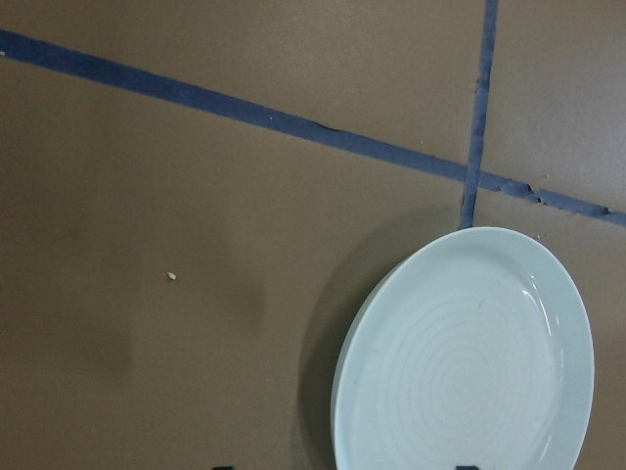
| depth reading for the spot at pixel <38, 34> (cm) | 17.4 |
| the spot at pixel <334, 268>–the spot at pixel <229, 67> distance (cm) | 10.8 |
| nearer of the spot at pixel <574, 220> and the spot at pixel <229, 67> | spot at pixel <229, 67> |
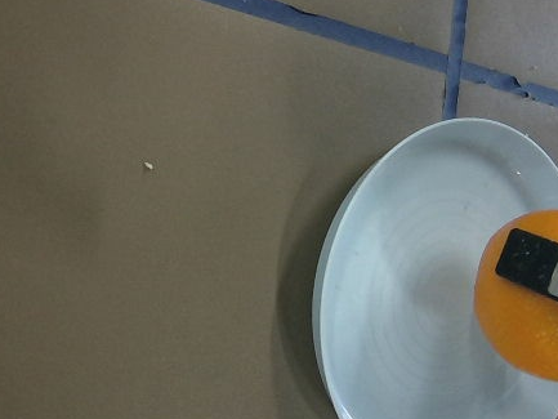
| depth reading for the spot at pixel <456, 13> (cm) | 32.8 |
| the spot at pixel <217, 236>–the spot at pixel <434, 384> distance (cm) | 15.1 |
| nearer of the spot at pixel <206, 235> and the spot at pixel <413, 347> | spot at pixel <206, 235> |
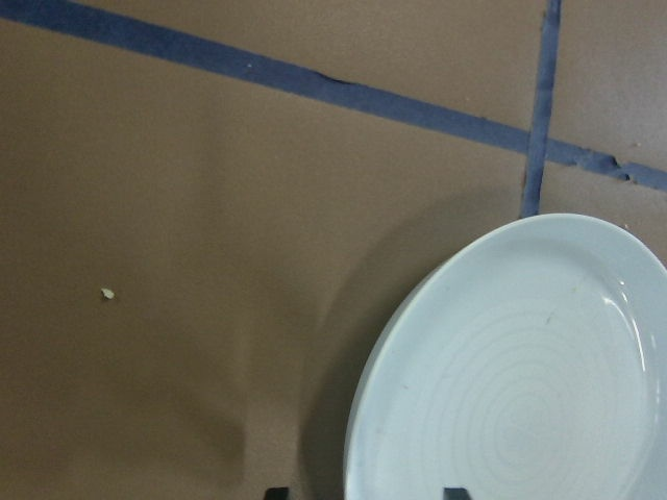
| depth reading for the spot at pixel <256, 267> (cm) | 16.4 |
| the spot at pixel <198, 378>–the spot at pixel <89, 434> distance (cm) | 3.5 |
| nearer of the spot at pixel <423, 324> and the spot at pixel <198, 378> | spot at pixel <198, 378> |
